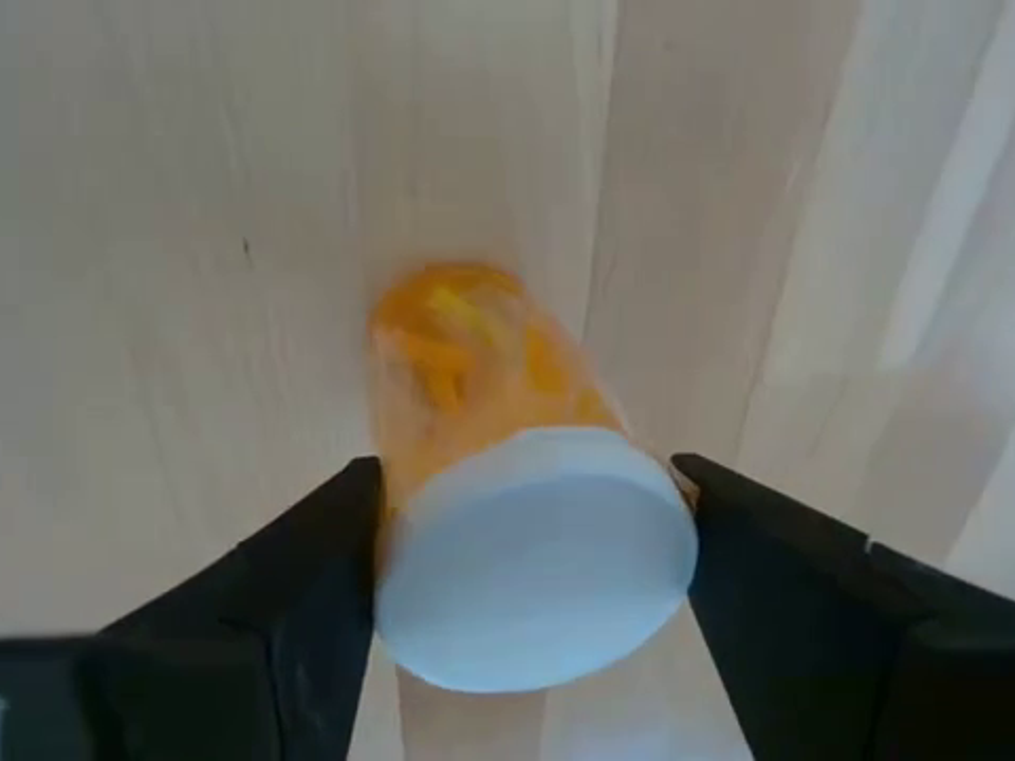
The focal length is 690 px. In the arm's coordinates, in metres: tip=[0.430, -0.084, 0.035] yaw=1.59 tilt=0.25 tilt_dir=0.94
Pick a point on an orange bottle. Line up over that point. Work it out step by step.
Orange bottle: at (491, 425)
Spot straight below the gripper: (525, 492)
Error right in the picture: about -0.008 m
Error up in the picture: about 0.019 m
Picture right, in the arm's axes = (cos(yaw), sin(yaw)) = (cos(1.59), sin(1.59)) = (-0.019, 1.000)
Picture up, in the arm's axes = (-sin(yaw), cos(yaw)) = (-1.000, -0.019)
Move = error right * picture right + error up * picture up = -0.008 * (-0.019, 1.000) + 0.019 * (-1.000, -0.019) = (-0.019, -0.008) m
Goal = tip + move = (0.430, -0.084) + (-0.019, -0.008) = (0.411, -0.092) m
Length of the move = sqrt((-0.019)^2 + (-0.008)^2) = 0.021 m
Already lined up (within 0.02 m)? 0.021 >= 0.02, so no
